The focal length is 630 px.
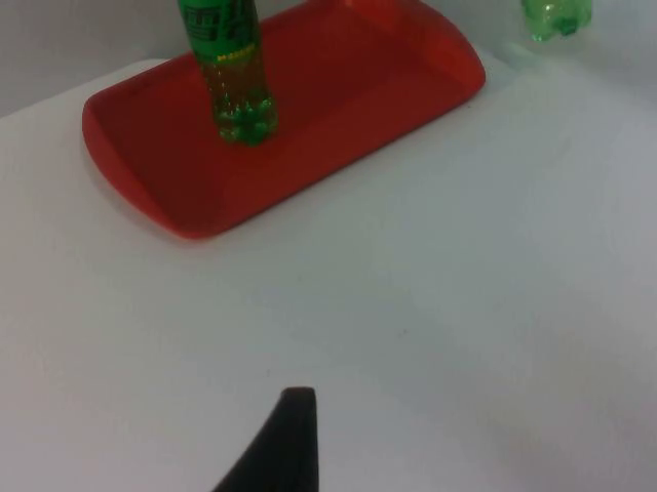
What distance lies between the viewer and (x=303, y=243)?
0.527 m

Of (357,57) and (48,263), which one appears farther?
(357,57)

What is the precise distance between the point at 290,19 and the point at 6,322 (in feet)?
1.490

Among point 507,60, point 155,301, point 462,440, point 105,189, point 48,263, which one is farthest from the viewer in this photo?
point 507,60

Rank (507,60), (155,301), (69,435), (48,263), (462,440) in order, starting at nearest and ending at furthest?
(462,440) < (69,435) < (155,301) < (48,263) < (507,60)

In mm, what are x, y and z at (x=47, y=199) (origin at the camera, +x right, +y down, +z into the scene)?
(-266, -54, 593)

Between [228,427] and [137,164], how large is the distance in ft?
0.937

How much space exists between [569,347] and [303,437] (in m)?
0.389

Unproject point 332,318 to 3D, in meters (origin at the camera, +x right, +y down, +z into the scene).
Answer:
(0.000, 0.046, 0.476)

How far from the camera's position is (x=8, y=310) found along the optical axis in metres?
0.511

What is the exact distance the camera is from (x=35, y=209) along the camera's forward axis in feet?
1.920

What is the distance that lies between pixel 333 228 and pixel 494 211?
136 mm

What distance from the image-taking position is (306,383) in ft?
1.453

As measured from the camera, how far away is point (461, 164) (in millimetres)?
572

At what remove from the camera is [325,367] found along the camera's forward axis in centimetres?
45.0

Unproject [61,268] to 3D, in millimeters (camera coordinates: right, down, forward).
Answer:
(-229, 9, 535)

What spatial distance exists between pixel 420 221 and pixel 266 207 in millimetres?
135

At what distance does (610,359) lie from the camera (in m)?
0.434

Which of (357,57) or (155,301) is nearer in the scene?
(155,301)

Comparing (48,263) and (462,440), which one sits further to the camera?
(48,263)

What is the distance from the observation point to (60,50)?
67.1 centimetres

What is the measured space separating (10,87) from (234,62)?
11.33 inches

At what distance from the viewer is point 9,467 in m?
0.423
